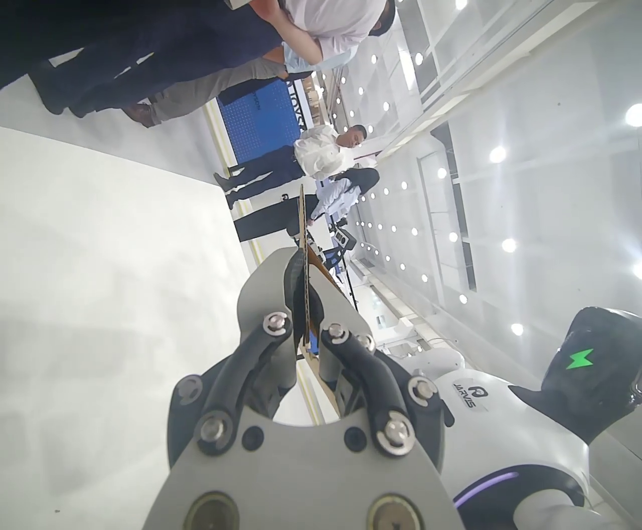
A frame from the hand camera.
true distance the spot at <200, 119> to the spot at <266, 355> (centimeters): 325.6
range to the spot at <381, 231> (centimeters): 674.4
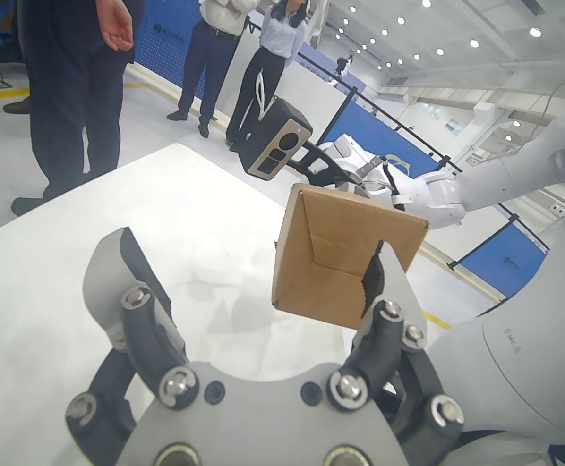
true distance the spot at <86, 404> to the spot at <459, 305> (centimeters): 347.1
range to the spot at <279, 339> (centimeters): 39.5
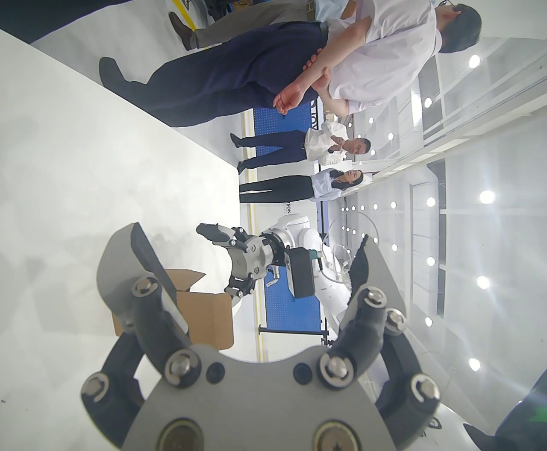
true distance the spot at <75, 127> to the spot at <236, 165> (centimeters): 258.2
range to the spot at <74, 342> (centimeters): 22.4
